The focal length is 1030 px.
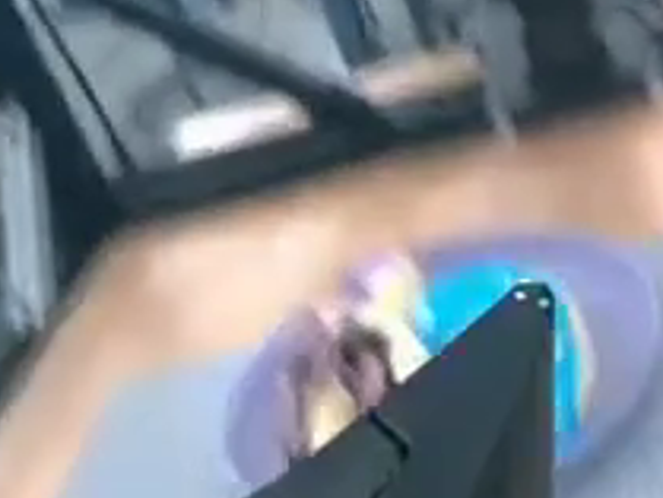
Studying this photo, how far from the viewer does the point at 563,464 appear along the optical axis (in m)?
0.404

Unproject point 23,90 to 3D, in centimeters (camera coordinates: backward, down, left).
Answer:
(-75.0, -10.9, 20.0)

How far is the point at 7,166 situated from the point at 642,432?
1.648 ft

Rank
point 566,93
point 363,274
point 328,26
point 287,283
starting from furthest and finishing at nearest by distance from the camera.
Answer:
point 328,26 → point 566,93 → point 287,283 → point 363,274

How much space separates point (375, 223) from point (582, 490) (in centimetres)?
29.6

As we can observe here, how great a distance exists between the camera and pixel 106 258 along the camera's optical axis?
0.763m

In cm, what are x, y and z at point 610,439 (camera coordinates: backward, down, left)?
(-40.4, 7.7, -11.3)

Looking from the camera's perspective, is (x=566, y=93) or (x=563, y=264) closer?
(x=563, y=264)

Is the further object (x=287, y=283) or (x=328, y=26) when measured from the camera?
(x=328, y=26)

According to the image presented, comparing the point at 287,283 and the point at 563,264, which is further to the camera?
the point at 287,283

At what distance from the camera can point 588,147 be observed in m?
0.637

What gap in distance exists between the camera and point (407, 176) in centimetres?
70.0

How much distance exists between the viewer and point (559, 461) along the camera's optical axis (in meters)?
0.402

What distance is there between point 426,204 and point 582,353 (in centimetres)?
24.9

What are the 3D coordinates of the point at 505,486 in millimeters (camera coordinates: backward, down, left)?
(-79, 18, -14)

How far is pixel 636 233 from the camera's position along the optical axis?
0.529m

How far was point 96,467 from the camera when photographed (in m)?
0.538

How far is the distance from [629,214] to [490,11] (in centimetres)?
21.4

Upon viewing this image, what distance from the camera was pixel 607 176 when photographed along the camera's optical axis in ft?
1.955

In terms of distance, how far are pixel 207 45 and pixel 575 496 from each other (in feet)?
1.481

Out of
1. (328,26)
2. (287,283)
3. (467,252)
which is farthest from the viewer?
(328,26)

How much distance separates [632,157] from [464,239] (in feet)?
0.415

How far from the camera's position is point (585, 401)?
1.340 ft
